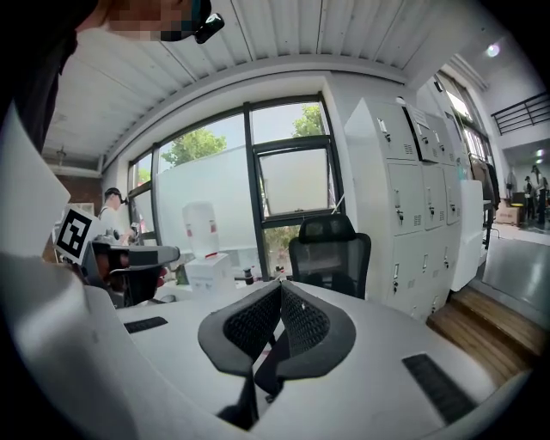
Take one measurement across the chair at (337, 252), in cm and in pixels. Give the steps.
True size ≈ 49.8 cm
Edge pixels: (291, 240), (368, 260)
Size in the image = √((368 − 291)² + (260 − 240)²) = 80 px
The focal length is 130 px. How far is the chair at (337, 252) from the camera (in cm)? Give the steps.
Distance from the camera = focal length × true size / size in the image = 130 × 49.8 / 80 = 80.9 cm
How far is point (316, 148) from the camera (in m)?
1.362
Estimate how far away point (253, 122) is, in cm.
140.9
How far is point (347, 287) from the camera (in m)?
0.643
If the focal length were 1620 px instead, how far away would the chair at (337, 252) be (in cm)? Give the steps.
Distance from the camera = focal length × true size / size in the image = 1620 × 49.8 / 80 = 1008.5 cm
